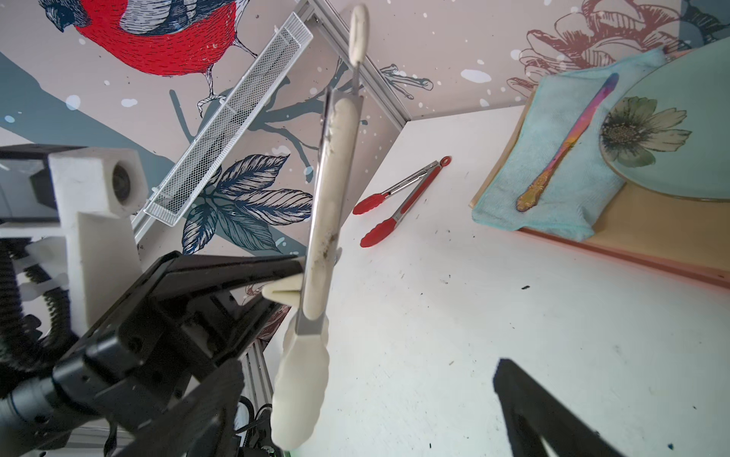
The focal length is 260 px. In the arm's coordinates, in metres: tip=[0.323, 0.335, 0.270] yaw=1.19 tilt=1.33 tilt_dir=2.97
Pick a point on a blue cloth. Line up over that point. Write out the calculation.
Blue cloth: pixel (584, 184)
Where the gripper would land: (546, 453)
Error right in the picture ≈ 0.150 m
Error up in the picture ≈ 0.224 m
Picture right, in the arm's axes = (cos(yaw), sin(yaw)) = (cos(1.19), sin(1.19)) = (0.372, 0.928)
Picture up, in the arm's axes = (-sin(yaw), cos(yaw)) = (-0.928, 0.372)
Move = error right × picture right + error up × picture up = 0.150 × (0.372, 0.928) + 0.224 × (-0.928, 0.372) = (-0.152, 0.223) m
Goal = tip + move = (0.323, 0.335) + (-0.152, 0.223) = (0.171, 0.558) m
Distance to move = √((-0.152)² + 0.223²) = 0.270 m
Already lined up (within 0.02 m)? 0.270 ≥ 0.02, so no
